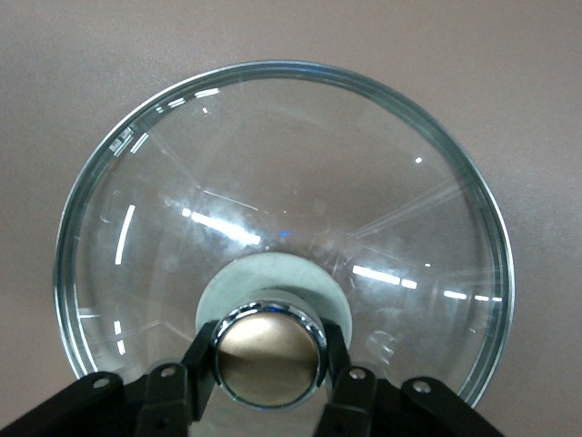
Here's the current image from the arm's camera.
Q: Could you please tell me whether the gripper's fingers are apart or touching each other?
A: They are apart.
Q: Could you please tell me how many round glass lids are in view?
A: There is one round glass lid in view.
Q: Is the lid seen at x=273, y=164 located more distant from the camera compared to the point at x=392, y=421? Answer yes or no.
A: Yes
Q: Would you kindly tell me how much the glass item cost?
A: Sorry, I can't tell from the photo.
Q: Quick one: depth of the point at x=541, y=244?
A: 18.7 centimeters, roughly.
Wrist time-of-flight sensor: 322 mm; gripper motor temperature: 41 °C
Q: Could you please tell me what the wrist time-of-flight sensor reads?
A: It reads 322 mm.
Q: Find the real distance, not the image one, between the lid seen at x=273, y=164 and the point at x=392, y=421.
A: Best guess: 12.5 centimeters.
